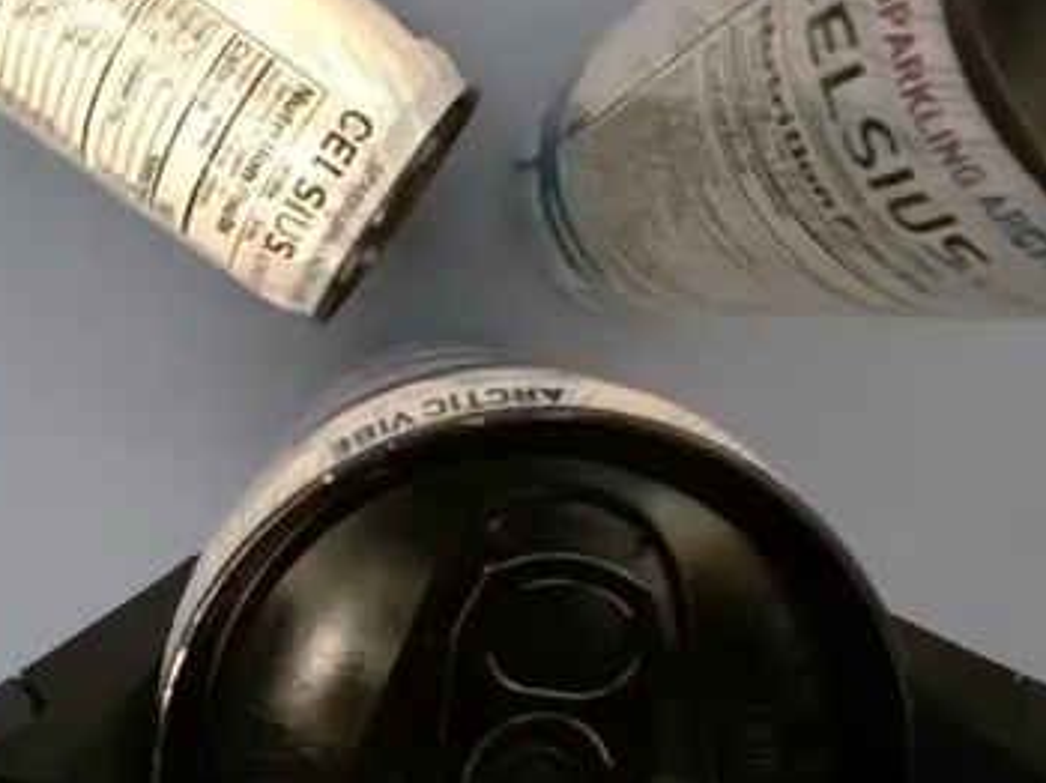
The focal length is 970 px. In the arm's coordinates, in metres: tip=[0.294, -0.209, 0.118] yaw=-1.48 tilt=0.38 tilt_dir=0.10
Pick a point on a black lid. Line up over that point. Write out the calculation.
Black lid: pixel (530, 736)
Spot straight below the gripper: (486, 603)
Offset right in the image ≈ 0.001 m
Offset up in the image ≈ -0.005 m
Image right, in the arm's axes = (cos(yaw), sin(yaw)) = (cos(-1.48), sin(-1.48)) = (0.091, -0.996)
Image up, in the arm's axes = (-sin(yaw), cos(yaw)) = (0.996, 0.091)
Move = offset right × image right + offset up × image up = 0.001 × (0.091, -0.996) + (-0.005) × (0.996, 0.091) = (-0.005, -0.001) m
New position = tip + move = (0.294, -0.209) + (-0.005, -0.001) = (0.289, -0.210) m
Distance to move = √((-0.005)² + (-0.001)²) = 0.005 m
Lined up before the move (within 0.02 m)? 0.005 < 0.02, so yes
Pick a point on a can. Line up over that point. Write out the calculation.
Can: pixel (121, 7)
Spot straight below the gripper: (486, 603)
Offset right in the image ≈ -0.054 m
Offset up in the image ≈ 0.089 m
Image right, in the arm's axes = (cos(yaw), sin(yaw)) = (cos(-1.48), sin(-1.48)) = (0.091, -0.996)
Image up, in the arm's axes = (-sin(yaw), cos(yaw)) = (0.996, 0.091)
Move = offset right × image right + offset up × image up = -0.054 × (0.091, -0.996) + 0.089 × (0.996, 0.091) = (0.084, 0.062) m
New position = tip + move = (0.294, -0.209) + (0.084, 0.062) = (0.378, -0.147) m
Distance to move = √(0.084² + 0.062²) = 0.104 m
Lined up before the move (within 0.02 m)? 0.104 ≥ 0.02, so no
